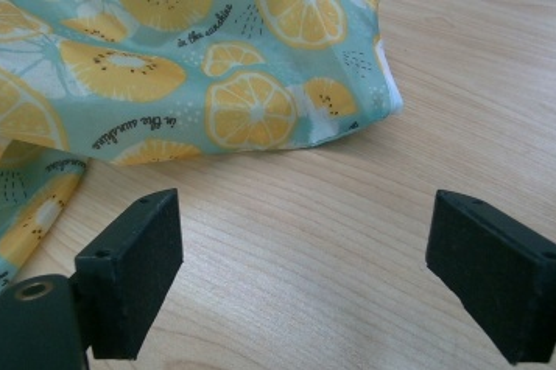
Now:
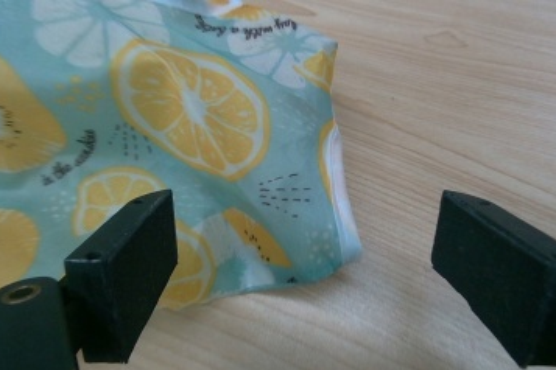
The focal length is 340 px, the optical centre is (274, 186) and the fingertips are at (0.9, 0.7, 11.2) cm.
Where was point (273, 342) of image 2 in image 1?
[333, 177]
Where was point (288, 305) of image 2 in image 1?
[341, 157]
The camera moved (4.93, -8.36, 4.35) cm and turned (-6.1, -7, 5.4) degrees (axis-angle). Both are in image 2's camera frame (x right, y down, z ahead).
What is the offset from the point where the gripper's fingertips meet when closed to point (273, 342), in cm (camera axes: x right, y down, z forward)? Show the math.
Same point in image 1: (333, 177)
Lens distortion: small
Without the rotation = (333, 177) rotated by (6.1, 7, -5.4) degrees = (375, 132)
Shift in y = 132 − 342 = -210 px
Pixels from centre = 132 − 186 = -54 px
Depth = (focal length × move down − pixels from centre × move ahead) ÷ shift = (340 × (-8.36) − (-54) × 4.35) ÷ (-210) = (-2842.4 − (-234.9)) ÷ (-210) = -2607.5 ÷ (-210) = 12.4 cm
Right of the camera = (x − centre x) × depth ÷ focal length = (273 − 274) × 12.4 ÷ 340 = 0.0 cm
Down from the camera = (y − centre y) × depth ÷ focal length = (342 − 186) × 12.4 ÷ 340 = 5.7 cm
From the fingertips = (right, down, depth) − fingertips = (0.0, 5.7, 12.4) − (0.9, 0.7, 11.2) = (-0.9, 5.0, 1.2) cm
Between the fingers? no
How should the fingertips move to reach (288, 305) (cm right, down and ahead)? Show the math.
Same point in image 1: (341, 157)
Lens distortion: small
Without the rotation = (341, 157) rotated by (6.1, 7, -5.4) degrees = (382, 110)
Shift in y = 110 − 305 = -195 px
Pixels from centre = 110 − 186 = -76 px
Depth = (focal length × move down − pixels from centre × move ahead) ÷ shift = (340 × (-8.36) − (-76) × 4.35) ÷ (-195) = (-2842.4 − (-330.6)) ÷ (-195) = -2511.8 ÷ (-195) = 12.9 cm
Right of the camera = (x − centre x) × depth ÷ focal length = (288 − 274) × 12.9 ÷ 340 = 0.5 cm
Down from the camera = (y − centre y) × depth ÷ focal length = (305 − 186) × 12.9 ÷ 340 = 4.5 cm
From the fingertips = (right, down, depth) − fingertips = (0.5, 4.5, 12.9) − (0.9, 0.7, 11.2) = (-0.4, 3.8, 1.7) cm
Between the fingers? no
